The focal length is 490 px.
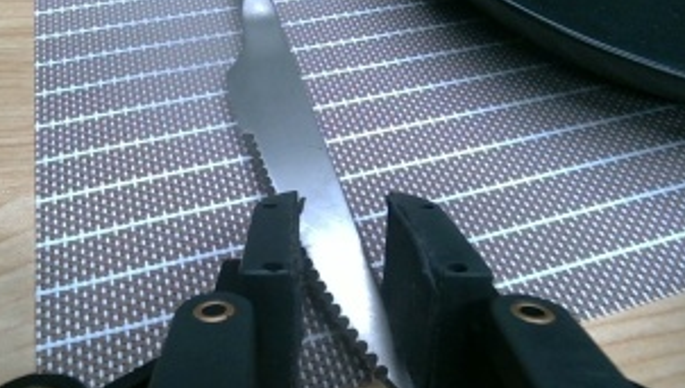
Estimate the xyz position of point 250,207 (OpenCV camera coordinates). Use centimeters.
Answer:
(-2.2, 0.3, 11.5)

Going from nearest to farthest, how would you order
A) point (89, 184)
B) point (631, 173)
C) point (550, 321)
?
point (550, 321), point (89, 184), point (631, 173)

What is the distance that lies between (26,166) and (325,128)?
79 mm

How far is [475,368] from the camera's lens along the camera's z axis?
0.075m

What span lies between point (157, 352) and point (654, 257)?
11.8cm

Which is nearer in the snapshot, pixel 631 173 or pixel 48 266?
pixel 48 266

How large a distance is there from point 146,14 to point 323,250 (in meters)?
0.111

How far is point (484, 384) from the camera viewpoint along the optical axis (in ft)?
0.240

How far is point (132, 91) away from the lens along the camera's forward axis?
0.137 meters

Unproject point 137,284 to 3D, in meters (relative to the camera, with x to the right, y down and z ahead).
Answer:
(-0.046, 0.020, 0.106)

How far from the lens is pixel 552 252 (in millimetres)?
123

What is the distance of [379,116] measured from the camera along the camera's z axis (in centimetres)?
14.2

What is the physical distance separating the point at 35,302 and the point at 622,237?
0.457 ft

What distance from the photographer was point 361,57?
15.5 centimetres

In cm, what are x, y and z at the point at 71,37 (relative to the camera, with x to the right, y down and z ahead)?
(-8.5, -4.9, 14.7)

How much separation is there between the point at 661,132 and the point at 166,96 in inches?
5.61

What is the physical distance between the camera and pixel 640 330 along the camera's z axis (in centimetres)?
11.4

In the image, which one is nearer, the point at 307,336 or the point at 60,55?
the point at 307,336

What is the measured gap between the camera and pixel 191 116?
0.442 feet

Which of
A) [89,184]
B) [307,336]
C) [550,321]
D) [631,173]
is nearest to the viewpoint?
[550,321]

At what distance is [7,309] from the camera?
9.9 centimetres

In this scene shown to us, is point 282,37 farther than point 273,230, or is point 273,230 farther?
point 282,37

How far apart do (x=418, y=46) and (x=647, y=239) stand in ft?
0.276
